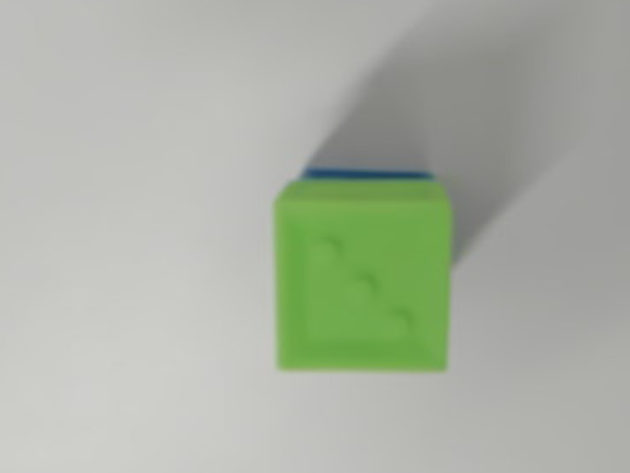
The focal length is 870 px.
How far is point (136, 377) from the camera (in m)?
0.39
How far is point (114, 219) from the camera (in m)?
0.37
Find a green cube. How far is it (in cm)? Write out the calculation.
Location: (362, 243)
Edges: (277, 274), (448, 274)
Size in the image = 448 − 277 = 171 px
Real size ≈ 5.2 cm
Distance from the camera = focal length × real size ÷ size in the image = 870 × 5.2 ÷ 171 = 26.5 cm
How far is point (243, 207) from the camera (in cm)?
36.4
